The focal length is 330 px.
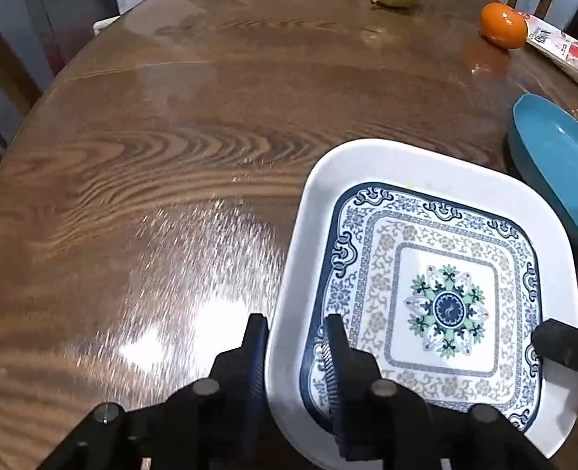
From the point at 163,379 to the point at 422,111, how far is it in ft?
0.723

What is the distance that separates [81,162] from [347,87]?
0.588ft

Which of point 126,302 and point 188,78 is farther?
point 188,78

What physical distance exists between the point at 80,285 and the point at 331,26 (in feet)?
0.916

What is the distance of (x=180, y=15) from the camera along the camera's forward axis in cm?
25.9

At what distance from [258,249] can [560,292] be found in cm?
15.5

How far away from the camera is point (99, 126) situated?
0.184 metres

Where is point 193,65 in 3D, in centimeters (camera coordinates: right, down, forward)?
(-7.1, -12.5, 21.5)

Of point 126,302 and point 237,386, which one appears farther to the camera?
point 126,302

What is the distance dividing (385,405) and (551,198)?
0.162 metres

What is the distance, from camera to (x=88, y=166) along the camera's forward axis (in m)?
0.168

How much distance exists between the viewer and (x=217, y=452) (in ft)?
0.213

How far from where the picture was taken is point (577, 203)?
0.580 feet

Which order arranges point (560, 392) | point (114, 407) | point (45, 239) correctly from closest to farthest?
point (114, 407) < point (560, 392) < point (45, 239)

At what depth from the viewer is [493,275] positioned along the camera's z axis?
143 millimetres

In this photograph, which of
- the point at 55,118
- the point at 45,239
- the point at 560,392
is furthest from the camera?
the point at 55,118

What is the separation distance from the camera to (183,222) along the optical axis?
15.4cm

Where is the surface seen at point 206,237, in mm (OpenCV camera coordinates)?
(-38, 1, 151)

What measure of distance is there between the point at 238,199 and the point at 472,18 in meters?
0.407

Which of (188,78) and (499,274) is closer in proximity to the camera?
(499,274)

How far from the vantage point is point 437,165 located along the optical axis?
164mm

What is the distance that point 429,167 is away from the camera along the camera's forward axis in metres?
0.165

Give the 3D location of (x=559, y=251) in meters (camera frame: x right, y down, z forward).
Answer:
(0.143, 0.008, 0.133)
